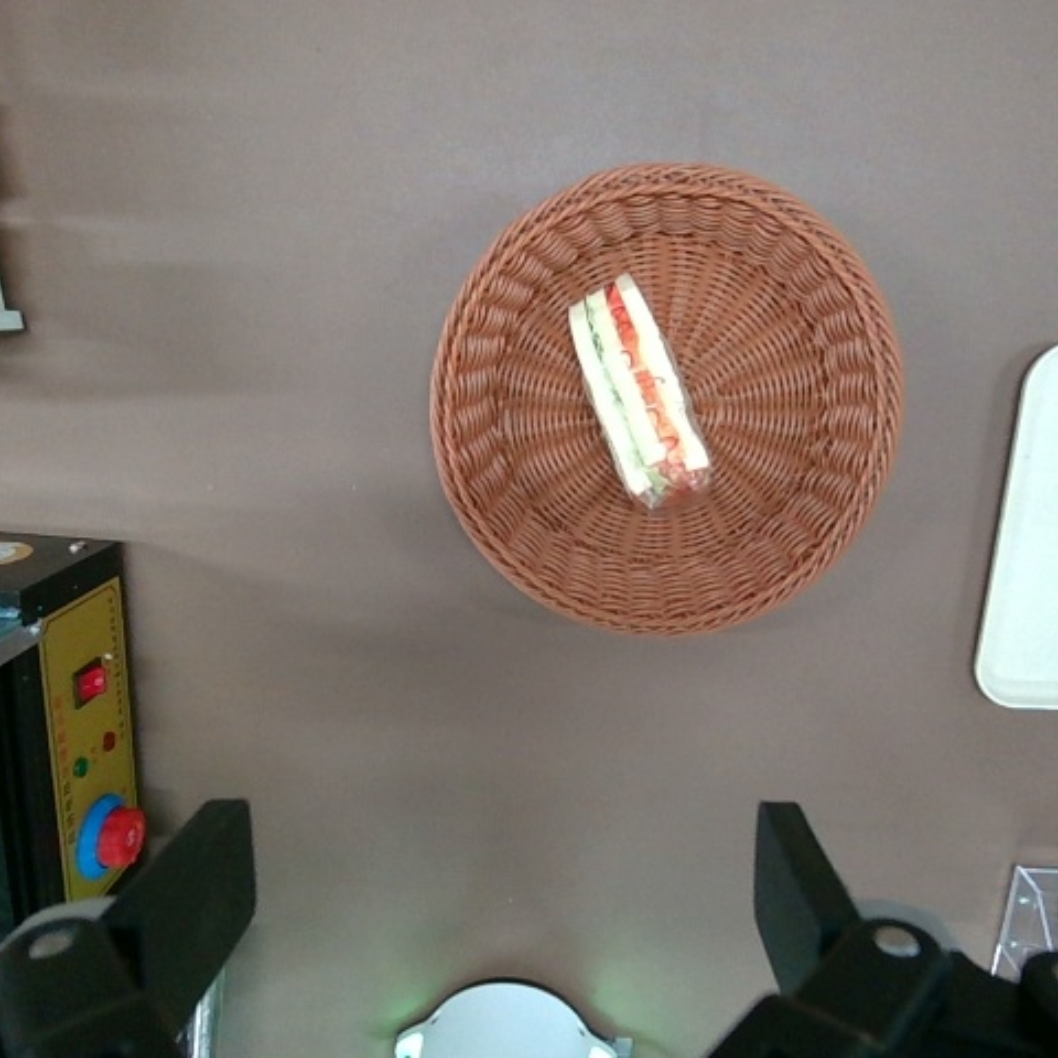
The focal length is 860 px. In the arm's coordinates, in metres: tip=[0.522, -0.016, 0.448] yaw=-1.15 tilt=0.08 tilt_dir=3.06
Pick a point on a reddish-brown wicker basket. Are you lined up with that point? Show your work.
Reddish-brown wicker basket: at (501, 505)
Going straight down, the gripper lands at: (577, 468)
Offset right in the picture ≈ -0.051 m
Offset up in the picture ≈ -0.022 m
Picture right, in the arm's axes = (cos(yaw), sin(yaw)) = (cos(-1.15), sin(-1.15)) = (0.408, -0.913)
Picture up, in the arm's axes = (-sin(yaw), cos(yaw)) = (0.913, 0.408)
Move = offset right × picture right + offset up × picture up = -0.051 × (0.408, -0.913) + (-0.022) × (0.913, 0.408) = (-0.041, 0.038) m
New position = tip + move = (0.522, -0.016) + (-0.041, 0.038) = (0.481, 0.022) m
Length of the move = √((-0.041)² + 0.038²) = 0.056 m
Lined up (within 0.02 m)? 0.056 ≥ 0.02, so no
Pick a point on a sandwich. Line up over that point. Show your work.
Sandwich: at (640, 391)
Going straight down, the gripper lands at: (577, 468)
Offset right in the picture ≈ 0.039 m
Offset up in the picture ≈ 0.057 m
Picture right, in the arm's axes = (cos(yaw), sin(yaw)) = (cos(-1.15), sin(-1.15)) = (0.408, -0.913)
Picture up, in the arm's axes = (-sin(yaw), cos(yaw)) = (0.913, 0.408)
Move = offset right × picture right + offset up × picture up = 0.039 × (0.408, -0.913) + 0.057 × (0.913, 0.408) = (0.068, -0.012) m
New position = tip + move = (0.522, -0.016) + (0.068, -0.012) = (0.590, -0.028) m
Length of the move = √(0.068² + (-0.012)²) = 0.069 m
Lined up before the move (within 0.02 m)? 0.069 ≥ 0.02, so no
